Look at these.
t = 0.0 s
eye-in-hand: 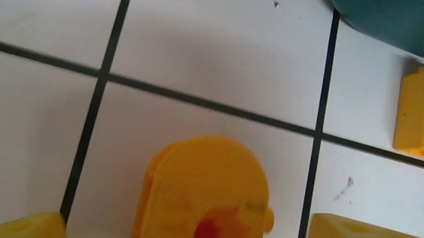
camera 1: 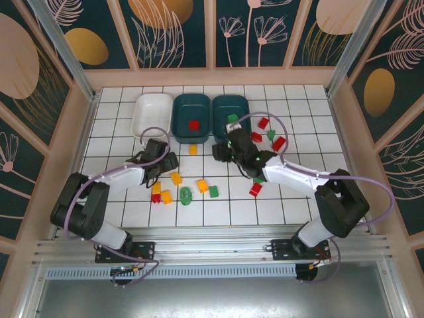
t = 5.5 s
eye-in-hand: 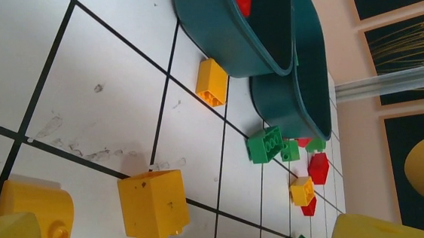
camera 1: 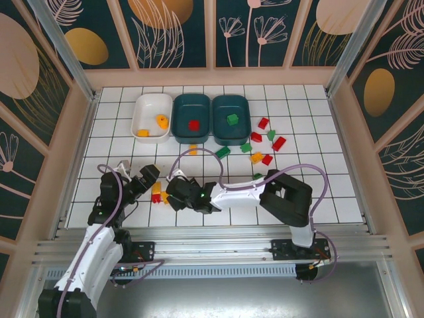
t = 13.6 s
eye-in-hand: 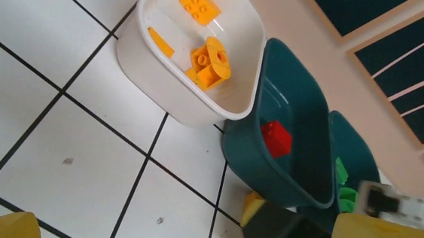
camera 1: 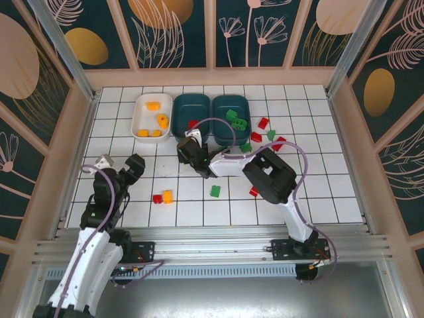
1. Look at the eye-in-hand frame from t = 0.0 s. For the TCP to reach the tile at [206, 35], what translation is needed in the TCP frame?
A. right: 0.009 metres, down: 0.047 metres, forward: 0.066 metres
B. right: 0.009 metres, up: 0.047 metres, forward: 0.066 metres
B.
